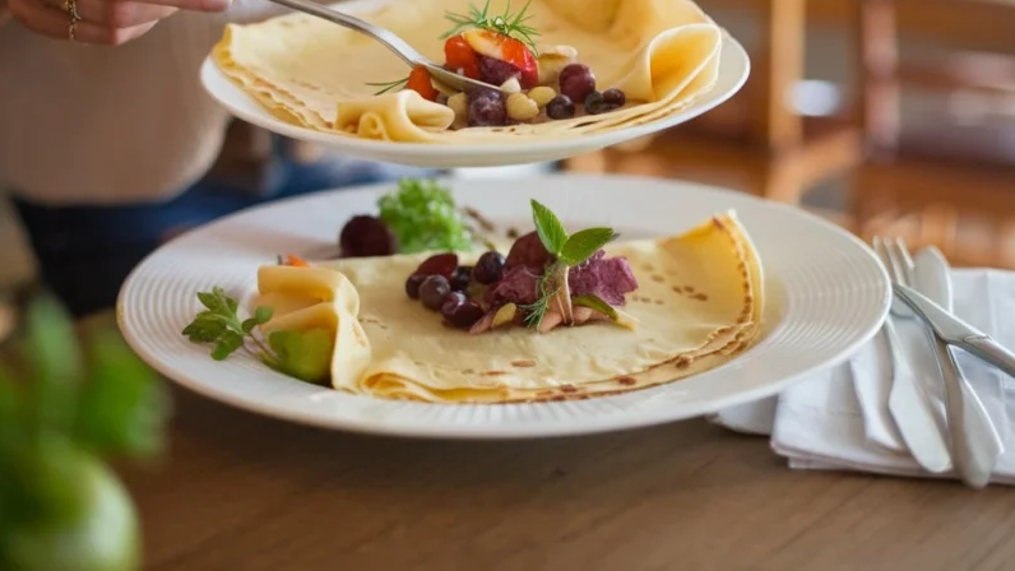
the crepe on table plate at 529,361 overall length: 194 millimeters
depth at the silver knife at 956,386: 750 millimeters
